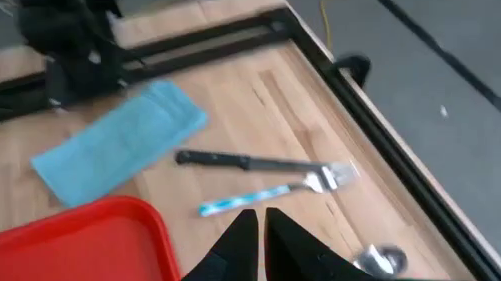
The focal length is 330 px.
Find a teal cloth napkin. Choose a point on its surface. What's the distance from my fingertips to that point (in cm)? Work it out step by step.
Where the fingertips would meet: at (259, 220), depth ≈ 10.9 cm
Teal cloth napkin: at (82, 169), depth ≈ 44.8 cm
Ahead = object depth - fingertip depth = 44.8 - 10.9 = 33.9 cm
Right of the fingertips ≈ -21.1 cm
Down from the fingertips ≈ -1.3 cm
Straight-line distance = √(ahead² + right² + down²) = √(33.9² + (-21.1)² + (-1.3)²) = 40.0 cm
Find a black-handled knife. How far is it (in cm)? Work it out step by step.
Location: (186, 156)
Edge pixels: (175, 156), (318, 169)
Size in the image = √((318 - 175)² + (169 - 156)²) = 144 px
Physical size ≈ 19.7 cm
Depth = focal length × physical size / size in the image = 330 × 19.7 / 144 = 45.1 cm
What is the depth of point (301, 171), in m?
0.44
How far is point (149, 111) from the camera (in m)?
0.50
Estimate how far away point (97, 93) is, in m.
0.51
